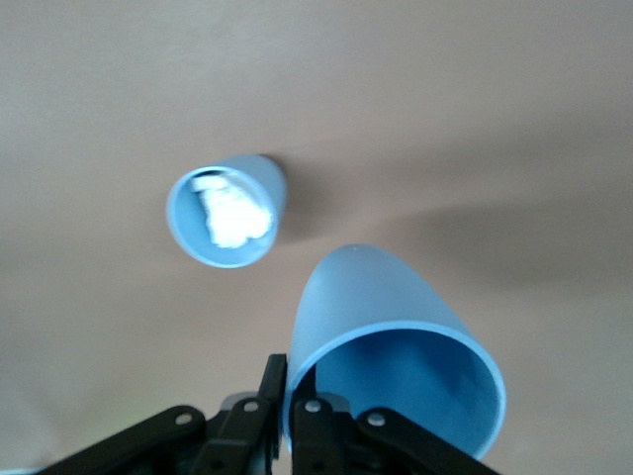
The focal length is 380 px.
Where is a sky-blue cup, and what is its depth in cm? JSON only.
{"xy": [396, 346], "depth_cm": 20.7}
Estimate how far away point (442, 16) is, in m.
0.30
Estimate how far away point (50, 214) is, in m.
0.41
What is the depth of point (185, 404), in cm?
50.1
